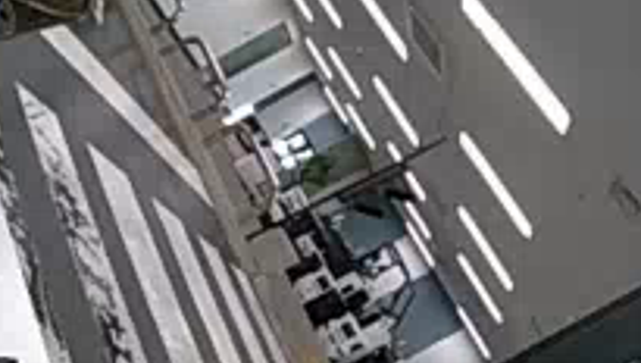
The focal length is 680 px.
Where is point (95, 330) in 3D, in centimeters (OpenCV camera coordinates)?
(-92.5, 61.0, 269.2)

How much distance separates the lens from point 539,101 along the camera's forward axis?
15.707ft

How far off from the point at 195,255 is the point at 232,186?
6.876ft

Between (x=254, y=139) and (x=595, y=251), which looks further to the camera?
(x=254, y=139)

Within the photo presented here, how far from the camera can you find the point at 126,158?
4.73 metres

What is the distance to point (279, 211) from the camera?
24.158 feet

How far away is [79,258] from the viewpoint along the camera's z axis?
2.91 meters

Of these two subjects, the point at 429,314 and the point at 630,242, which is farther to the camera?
the point at 429,314

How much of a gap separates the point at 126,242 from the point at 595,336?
2.69 m

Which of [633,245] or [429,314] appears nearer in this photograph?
[633,245]

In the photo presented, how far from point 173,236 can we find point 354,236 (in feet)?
13.10

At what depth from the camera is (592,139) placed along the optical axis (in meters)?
4.44

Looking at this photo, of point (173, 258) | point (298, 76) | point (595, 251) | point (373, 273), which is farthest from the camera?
point (373, 273)

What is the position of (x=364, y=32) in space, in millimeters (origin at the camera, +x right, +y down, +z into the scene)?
(427, -1537, 7138)

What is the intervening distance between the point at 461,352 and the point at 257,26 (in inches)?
189.36

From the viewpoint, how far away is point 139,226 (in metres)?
4.12

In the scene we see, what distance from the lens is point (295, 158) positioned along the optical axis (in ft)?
23.90

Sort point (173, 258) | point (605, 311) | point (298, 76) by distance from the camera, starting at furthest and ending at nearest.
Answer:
1. point (298, 76)
2. point (173, 258)
3. point (605, 311)

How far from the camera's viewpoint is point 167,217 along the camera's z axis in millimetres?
5011

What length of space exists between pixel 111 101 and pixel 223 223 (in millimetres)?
2423

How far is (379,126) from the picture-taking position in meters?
7.36

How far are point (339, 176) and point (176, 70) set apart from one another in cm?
205.3

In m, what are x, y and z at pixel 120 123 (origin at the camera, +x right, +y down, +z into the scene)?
(-1.539, -0.442, 5.075)
